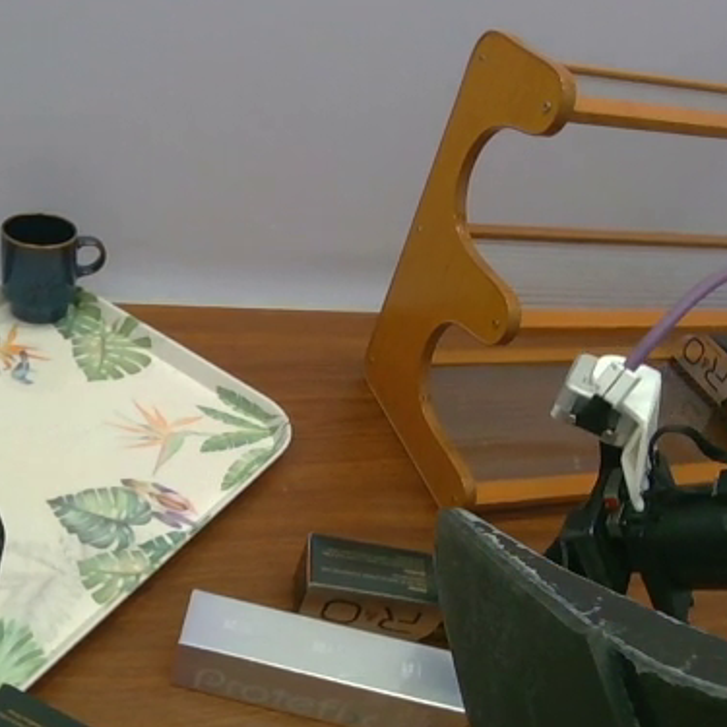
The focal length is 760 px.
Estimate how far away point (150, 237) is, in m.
0.718
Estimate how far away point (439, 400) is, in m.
0.679
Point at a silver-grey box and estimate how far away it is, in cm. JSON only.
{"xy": [251, 654], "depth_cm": 41.5}
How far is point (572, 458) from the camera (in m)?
0.662
